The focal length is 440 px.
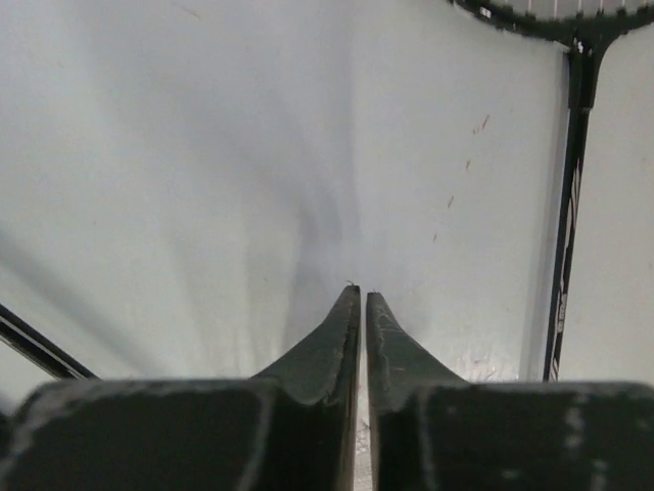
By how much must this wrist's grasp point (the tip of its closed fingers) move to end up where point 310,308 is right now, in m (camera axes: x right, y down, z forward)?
(-0.017, 0.005, 0.016)

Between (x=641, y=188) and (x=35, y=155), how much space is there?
0.229 m

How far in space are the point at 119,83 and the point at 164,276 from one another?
58 millimetres

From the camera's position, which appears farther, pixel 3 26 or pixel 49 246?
pixel 49 246

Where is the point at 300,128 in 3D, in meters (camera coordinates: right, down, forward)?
(-0.008, -0.037, 0.139)

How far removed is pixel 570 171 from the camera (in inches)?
6.52

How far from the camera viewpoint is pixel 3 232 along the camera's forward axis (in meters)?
0.129

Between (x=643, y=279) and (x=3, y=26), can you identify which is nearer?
(x=3, y=26)

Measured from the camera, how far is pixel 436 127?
5.92 inches

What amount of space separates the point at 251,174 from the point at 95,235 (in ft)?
0.161

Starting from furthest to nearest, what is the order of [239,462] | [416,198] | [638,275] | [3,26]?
[638,275], [416,198], [3,26], [239,462]

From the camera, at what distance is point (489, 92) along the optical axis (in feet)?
0.493

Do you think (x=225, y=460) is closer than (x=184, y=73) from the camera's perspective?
Yes

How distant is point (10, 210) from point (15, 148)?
0.68 inches

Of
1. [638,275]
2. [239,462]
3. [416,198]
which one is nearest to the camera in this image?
[239,462]

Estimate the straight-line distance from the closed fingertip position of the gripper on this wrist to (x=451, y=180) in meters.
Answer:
0.056

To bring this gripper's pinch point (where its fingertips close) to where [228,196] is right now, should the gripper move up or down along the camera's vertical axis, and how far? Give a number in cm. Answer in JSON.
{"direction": "up", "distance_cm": 3.3}

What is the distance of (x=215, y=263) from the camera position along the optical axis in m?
0.149

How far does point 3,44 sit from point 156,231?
0.190 feet

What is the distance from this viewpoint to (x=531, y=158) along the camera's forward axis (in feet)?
0.542

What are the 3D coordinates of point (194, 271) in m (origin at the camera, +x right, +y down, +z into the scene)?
(-0.043, 0.008, 0.148)

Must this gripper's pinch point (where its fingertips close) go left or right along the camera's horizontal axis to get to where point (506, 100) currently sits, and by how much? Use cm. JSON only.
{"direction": "right", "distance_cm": 5.4}

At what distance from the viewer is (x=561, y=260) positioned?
0.591ft

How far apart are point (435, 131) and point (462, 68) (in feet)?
0.073

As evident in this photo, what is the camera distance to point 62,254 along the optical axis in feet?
0.444

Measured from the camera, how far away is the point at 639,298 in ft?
0.704

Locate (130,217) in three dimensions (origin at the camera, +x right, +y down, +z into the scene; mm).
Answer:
(-58, -8, 136)
